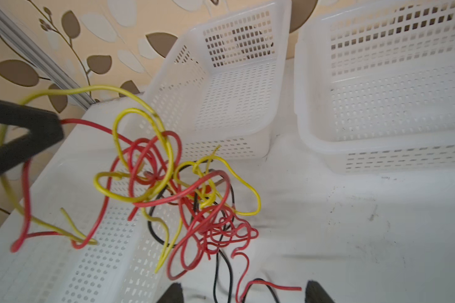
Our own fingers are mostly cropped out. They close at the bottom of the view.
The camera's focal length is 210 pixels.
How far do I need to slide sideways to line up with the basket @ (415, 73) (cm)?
Right by 28.4 cm
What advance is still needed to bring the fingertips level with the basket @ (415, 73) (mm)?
310 mm
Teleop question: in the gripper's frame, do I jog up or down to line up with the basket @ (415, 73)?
Up
